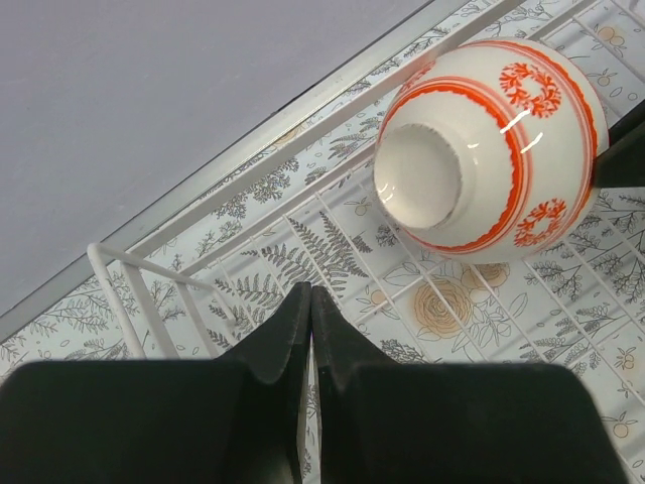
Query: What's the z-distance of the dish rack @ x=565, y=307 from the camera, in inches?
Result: About 10.3 in
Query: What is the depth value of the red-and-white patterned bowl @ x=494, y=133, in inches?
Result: About 6.2 in
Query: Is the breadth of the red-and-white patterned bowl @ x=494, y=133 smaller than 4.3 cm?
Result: No
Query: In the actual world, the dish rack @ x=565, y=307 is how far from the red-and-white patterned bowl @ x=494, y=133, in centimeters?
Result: About 16.6 cm
